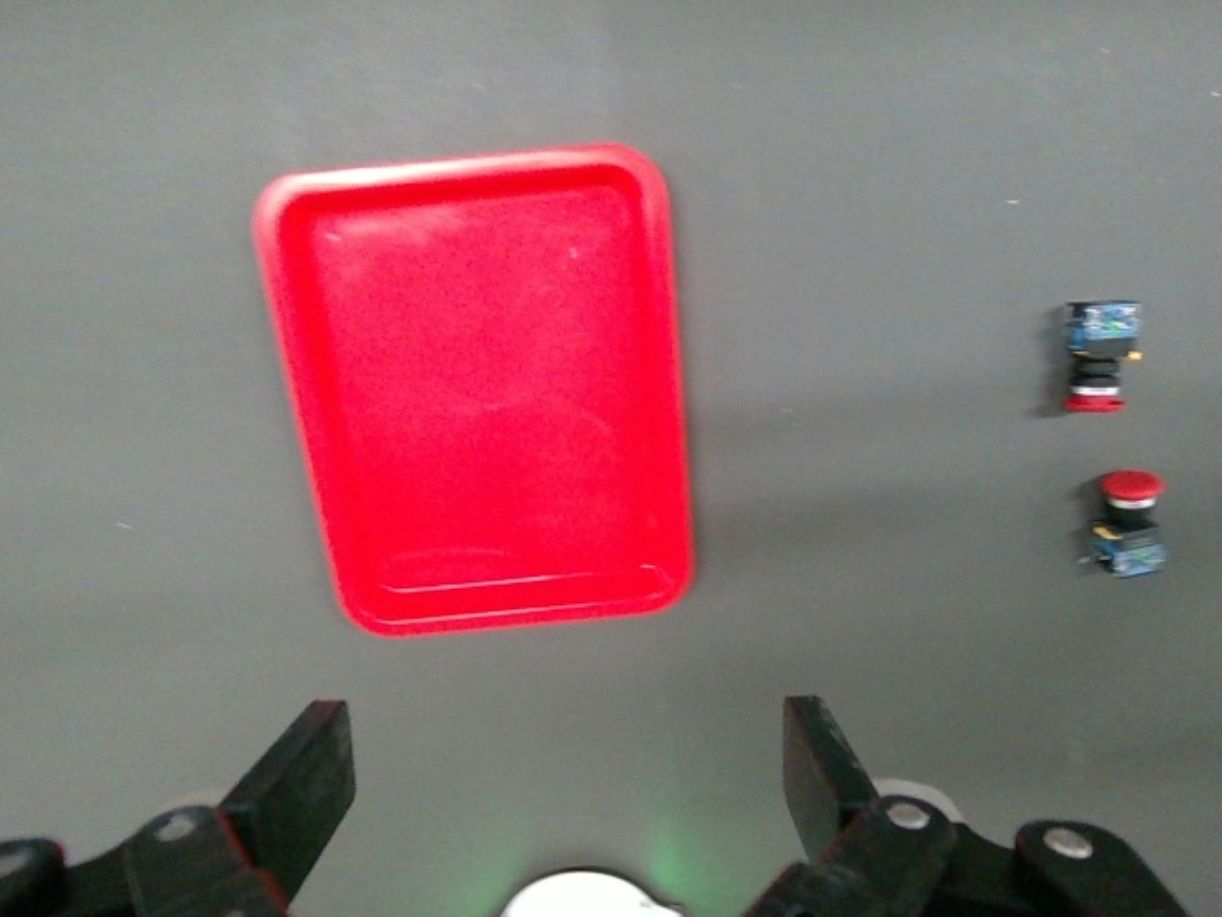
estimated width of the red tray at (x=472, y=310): 27 centimetres.
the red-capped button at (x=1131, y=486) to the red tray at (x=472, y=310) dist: 51 centimetres.
